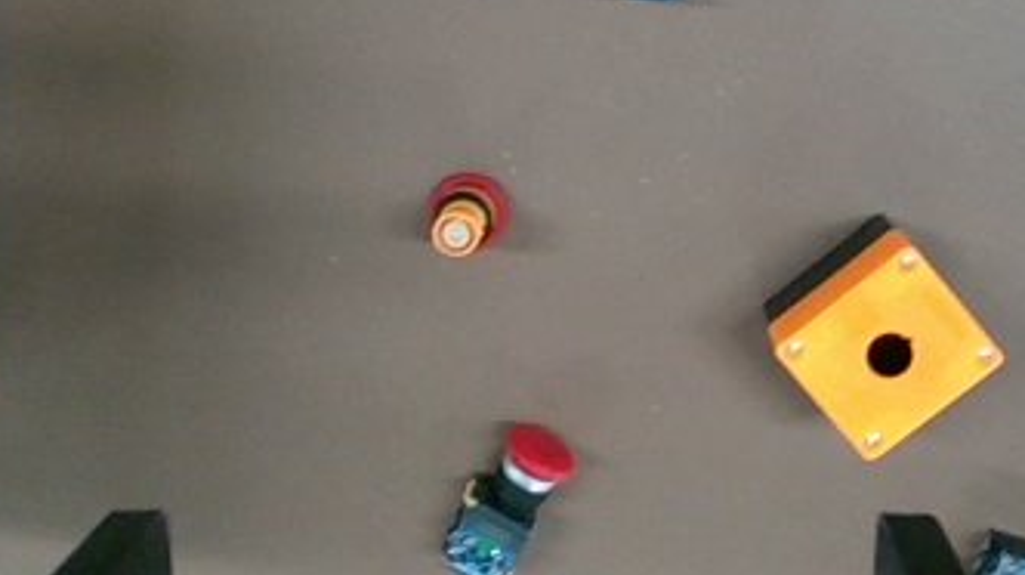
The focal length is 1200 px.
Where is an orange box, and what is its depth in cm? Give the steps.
Position in the image: (872, 332)
Endpoints: (810, 394), (947, 283)
Span in the image = √((947 − 810)² + (394 − 283)²) = 176 px
True span ≈ 7.9 cm
Depth = focal length × true span / span in the image = 1200 × 7.9 / 176 = 53.9 cm
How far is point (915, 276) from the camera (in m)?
0.531
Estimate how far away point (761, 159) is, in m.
0.585
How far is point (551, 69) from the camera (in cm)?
57.8
